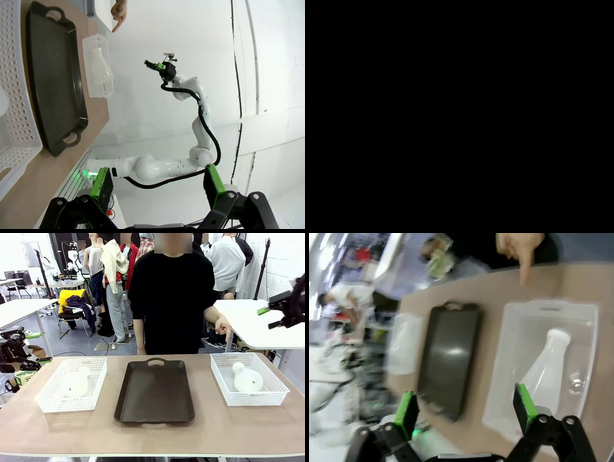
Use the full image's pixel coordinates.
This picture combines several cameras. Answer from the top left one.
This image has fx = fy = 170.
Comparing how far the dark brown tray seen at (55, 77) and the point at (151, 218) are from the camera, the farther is the point at (151, 218).
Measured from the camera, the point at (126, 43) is 1.46 m away.
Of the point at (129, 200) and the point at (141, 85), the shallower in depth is the point at (141, 85).
